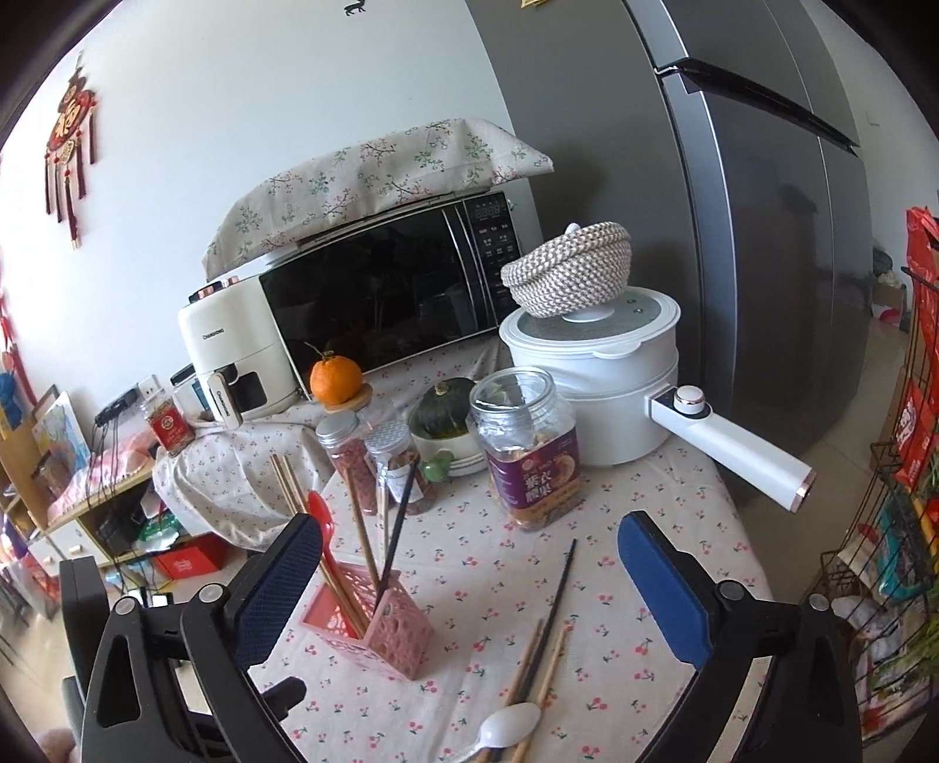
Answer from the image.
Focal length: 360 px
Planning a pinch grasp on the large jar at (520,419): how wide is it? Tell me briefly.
9 centimeters wide.

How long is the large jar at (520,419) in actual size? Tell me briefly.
Roughly 18 centimeters at its longest.

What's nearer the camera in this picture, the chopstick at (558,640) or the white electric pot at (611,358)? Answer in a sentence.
That's the chopstick.

